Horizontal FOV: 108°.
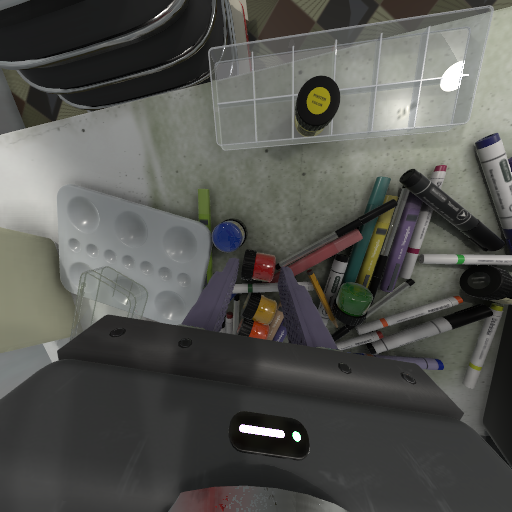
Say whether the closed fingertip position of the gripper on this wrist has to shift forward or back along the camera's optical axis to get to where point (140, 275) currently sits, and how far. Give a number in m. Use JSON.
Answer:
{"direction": "forward", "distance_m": 0.045}

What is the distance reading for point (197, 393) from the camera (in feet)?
0.164

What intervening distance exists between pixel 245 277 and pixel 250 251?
0.031 meters

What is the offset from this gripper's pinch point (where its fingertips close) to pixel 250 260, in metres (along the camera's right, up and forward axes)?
(-0.009, 0.013, 0.003)

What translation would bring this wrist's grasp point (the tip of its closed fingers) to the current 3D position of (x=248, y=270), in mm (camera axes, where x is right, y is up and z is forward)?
(-12, 2, 3)

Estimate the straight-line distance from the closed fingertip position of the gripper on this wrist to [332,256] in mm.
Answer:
98

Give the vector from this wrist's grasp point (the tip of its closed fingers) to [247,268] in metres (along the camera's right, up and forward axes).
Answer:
(-0.013, 0.004, 0.003)

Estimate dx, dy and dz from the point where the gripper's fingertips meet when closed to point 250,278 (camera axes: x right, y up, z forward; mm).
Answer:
(-9, -8, 9)

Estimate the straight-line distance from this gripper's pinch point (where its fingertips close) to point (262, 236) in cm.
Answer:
5.2

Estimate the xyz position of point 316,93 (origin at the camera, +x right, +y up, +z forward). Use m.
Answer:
(0.051, 0.138, 0.158)

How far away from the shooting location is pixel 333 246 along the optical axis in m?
0.212

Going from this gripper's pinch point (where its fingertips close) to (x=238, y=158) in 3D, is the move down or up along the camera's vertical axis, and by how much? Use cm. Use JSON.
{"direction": "up", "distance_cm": 13.1}

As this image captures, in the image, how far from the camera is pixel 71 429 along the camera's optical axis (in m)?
0.039

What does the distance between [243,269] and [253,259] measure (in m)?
0.016

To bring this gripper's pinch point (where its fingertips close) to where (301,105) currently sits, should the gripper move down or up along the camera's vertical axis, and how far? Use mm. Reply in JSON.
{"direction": "up", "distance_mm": 149}

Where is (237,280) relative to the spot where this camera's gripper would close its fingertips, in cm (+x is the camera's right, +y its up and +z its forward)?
(-2.8, -1.5, 4.8)

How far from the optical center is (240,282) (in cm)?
25.6

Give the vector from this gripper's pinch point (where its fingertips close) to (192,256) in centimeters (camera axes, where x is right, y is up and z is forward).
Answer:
(-8.4, 1.8, 2.9)

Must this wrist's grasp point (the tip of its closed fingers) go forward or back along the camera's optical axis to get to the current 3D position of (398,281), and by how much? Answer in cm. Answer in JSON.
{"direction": "forward", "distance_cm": 2.5}
